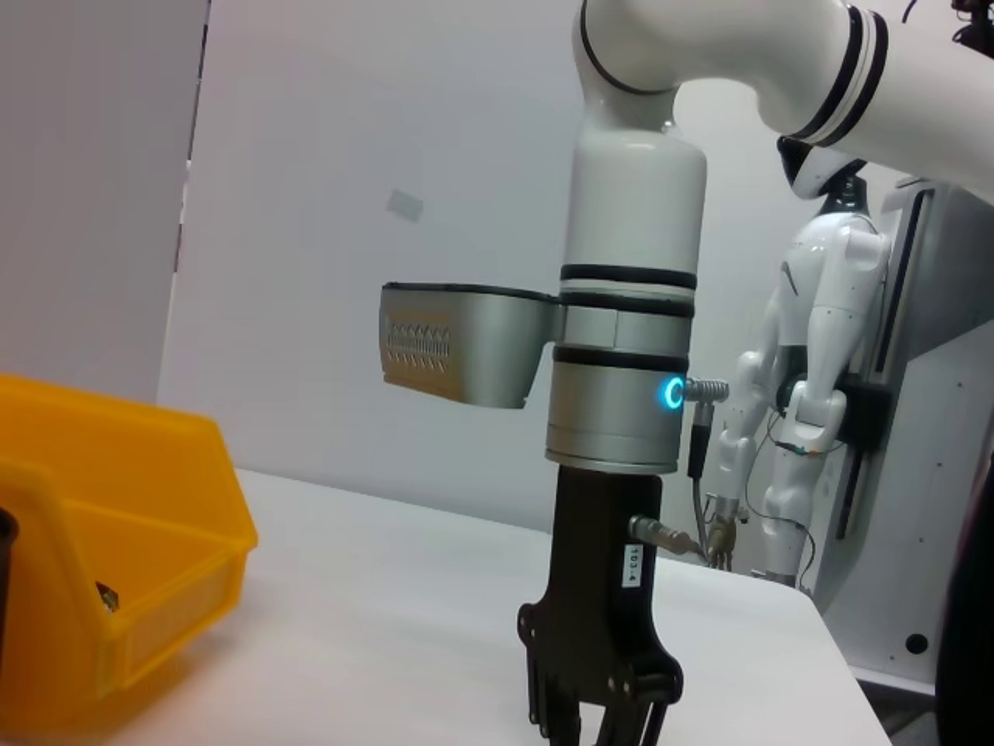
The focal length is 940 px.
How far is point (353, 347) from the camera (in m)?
0.847
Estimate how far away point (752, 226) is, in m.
2.335
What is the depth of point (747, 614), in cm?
71.0
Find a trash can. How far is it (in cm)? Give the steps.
Position in the image: (146, 515)
Opposite edges: (128, 401), (128, 714)
Apparent size = 714 - 401 = 313 px
Real size ~ 16.1 cm
Depth = focal length * real size / apparent size = 940 * 16.1 / 313 = 48.4 cm
